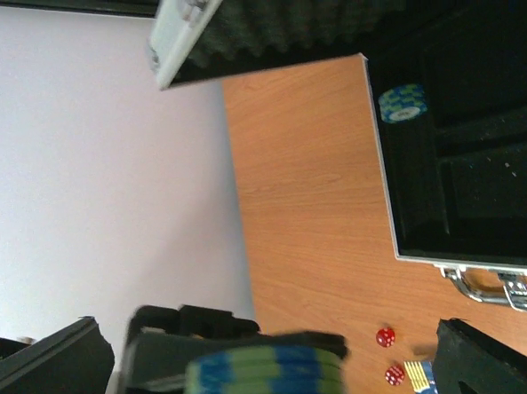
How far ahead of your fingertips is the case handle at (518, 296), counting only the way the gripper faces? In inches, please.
5.6
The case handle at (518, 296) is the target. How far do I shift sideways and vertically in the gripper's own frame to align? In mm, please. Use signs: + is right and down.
190, 102
